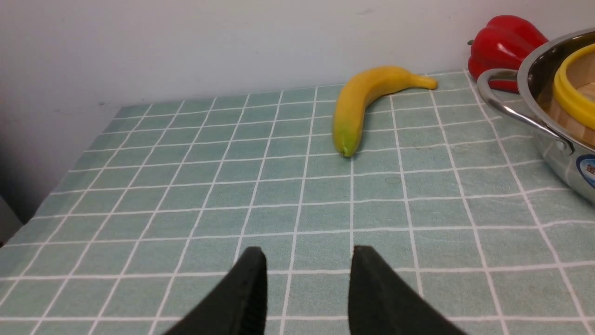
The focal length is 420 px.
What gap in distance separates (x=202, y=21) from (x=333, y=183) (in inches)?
10.86

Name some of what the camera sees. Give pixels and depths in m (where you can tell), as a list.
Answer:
- unreadable blue sticker (588,170)
- pot (563,168): 0.325 m

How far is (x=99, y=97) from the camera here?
596mm

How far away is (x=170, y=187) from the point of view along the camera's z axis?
1.416ft

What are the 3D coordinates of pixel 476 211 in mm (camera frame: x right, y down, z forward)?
(144, 32, 342)

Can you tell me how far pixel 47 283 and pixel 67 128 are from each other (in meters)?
0.352

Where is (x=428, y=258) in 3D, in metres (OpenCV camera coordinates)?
(0.096, 0.064, 0.313)

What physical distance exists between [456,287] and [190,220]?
23.1 cm

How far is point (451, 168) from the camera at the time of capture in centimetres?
38.8

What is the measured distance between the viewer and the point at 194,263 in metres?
0.344

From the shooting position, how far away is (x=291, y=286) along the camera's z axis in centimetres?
30.9

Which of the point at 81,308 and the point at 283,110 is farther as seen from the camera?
the point at 283,110

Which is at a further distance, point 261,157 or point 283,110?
point 283,110

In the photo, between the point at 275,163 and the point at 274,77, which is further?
the point at 274,77

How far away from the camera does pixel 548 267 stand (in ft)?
0.961

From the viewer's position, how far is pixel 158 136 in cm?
52.2

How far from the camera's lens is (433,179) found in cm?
38.0
